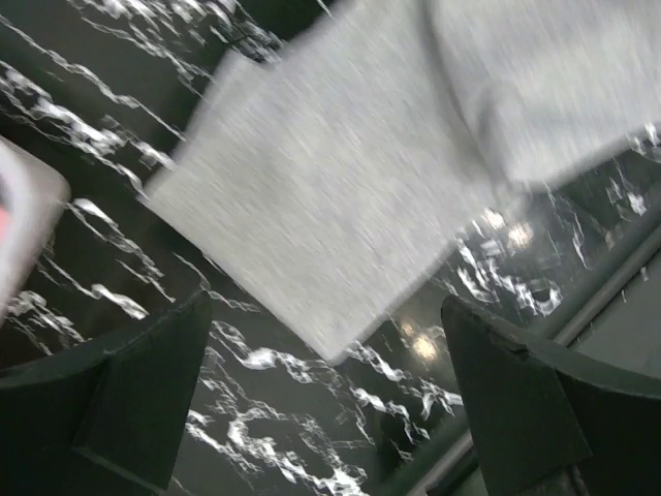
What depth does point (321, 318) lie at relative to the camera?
330 millimetres

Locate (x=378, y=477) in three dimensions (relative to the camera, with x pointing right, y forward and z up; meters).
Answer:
(0.046, 0.392, -0.222)

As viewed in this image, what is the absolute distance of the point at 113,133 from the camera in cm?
31.3

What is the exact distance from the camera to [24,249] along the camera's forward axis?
313mm

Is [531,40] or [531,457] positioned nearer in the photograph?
[531,457]

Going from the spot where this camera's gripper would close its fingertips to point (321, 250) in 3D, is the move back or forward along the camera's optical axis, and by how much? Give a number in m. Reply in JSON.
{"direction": "forward", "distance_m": 0.176}

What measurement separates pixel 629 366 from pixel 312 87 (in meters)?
0.369

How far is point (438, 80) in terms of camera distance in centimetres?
29.6

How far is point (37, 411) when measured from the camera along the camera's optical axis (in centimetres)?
6.2

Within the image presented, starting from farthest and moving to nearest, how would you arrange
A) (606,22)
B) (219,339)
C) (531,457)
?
(219,339), (606,22), (531,457)

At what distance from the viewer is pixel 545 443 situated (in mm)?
80

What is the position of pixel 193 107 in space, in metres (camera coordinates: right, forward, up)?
(-0.107, 0.310, 0.111)

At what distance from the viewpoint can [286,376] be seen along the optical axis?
1.197ft

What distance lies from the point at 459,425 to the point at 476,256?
0.165m

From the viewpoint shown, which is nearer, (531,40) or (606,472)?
(606,472)

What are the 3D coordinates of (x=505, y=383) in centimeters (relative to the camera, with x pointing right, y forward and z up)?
(4.3, 9.9, -3.3)

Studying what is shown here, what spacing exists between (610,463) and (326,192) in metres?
0.272

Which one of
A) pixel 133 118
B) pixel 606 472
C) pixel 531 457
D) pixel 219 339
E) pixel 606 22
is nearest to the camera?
pixel 606 472

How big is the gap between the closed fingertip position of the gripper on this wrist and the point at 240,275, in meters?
0.180

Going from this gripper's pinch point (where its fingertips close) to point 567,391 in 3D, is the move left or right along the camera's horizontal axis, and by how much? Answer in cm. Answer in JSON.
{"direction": "right", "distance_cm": 4.5}

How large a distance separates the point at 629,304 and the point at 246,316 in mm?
336

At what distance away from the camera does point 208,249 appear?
0.310 m

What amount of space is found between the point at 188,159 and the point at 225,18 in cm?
10.8

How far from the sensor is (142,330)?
102 mm

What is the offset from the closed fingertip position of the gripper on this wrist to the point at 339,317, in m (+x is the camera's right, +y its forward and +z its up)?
(0.008, 0.183, -0.035)

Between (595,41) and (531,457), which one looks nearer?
(531,457)

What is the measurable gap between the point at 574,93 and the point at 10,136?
0.413 metres
